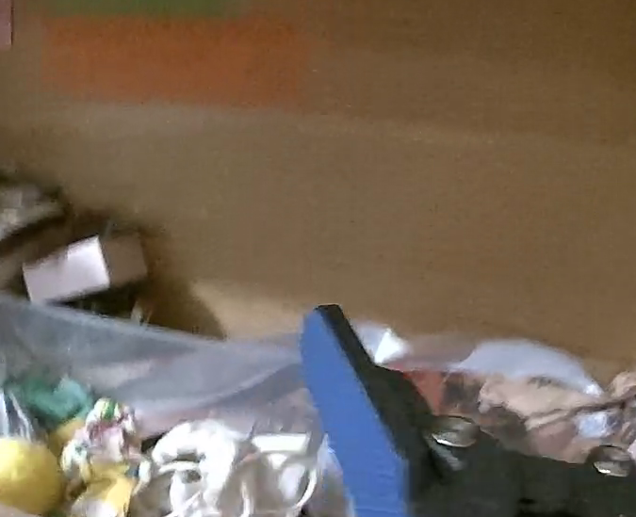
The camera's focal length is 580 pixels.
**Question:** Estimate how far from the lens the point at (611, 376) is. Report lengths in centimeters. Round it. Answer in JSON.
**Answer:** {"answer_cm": 43}

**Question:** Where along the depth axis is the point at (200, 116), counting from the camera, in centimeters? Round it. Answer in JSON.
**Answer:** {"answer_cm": 40}

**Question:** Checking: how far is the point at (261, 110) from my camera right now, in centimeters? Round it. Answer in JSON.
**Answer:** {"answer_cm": 39}

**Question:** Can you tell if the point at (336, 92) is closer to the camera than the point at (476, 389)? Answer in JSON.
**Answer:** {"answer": true}

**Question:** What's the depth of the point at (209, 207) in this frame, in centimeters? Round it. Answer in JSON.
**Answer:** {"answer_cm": 43}

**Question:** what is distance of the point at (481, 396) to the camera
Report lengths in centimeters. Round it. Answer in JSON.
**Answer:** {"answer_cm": 46}

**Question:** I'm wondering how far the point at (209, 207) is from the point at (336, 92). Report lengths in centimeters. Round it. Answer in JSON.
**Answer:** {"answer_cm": 13}

